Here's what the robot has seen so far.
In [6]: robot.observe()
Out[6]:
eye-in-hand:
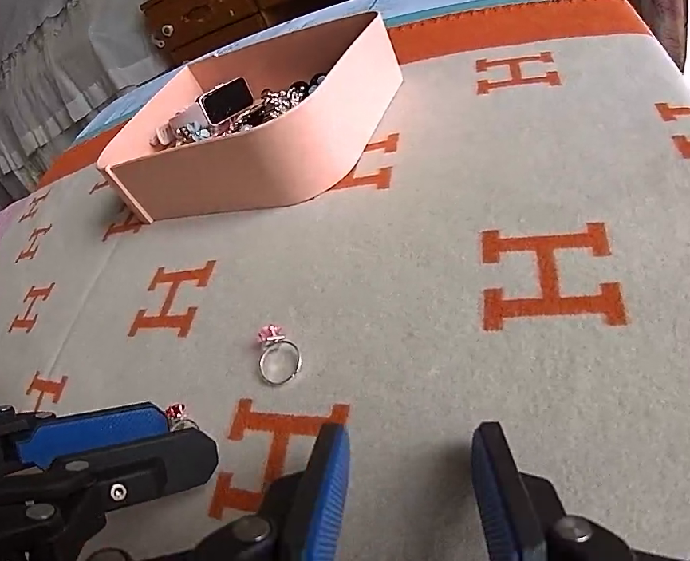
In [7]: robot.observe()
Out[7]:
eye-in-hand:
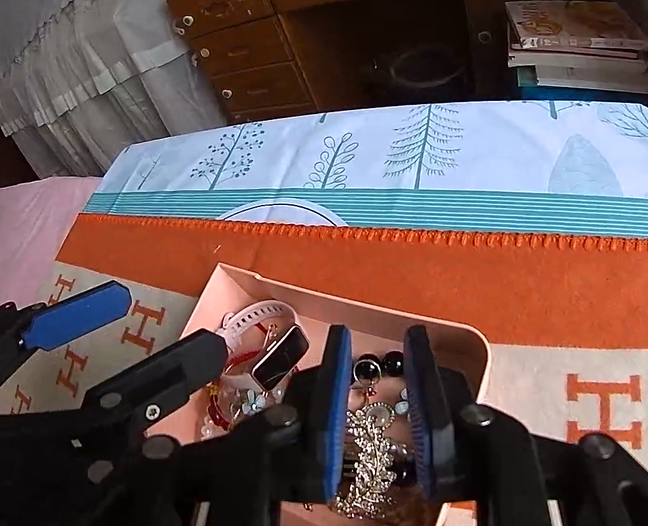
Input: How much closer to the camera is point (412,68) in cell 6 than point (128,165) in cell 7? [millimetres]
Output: 207 mm
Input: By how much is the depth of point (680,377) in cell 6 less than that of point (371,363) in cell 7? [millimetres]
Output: 114 mm
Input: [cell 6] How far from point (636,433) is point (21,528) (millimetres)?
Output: 149 mm
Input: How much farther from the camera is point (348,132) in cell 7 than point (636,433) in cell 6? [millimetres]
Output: 259 mm
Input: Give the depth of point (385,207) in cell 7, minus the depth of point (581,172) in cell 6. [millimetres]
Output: 127 mm
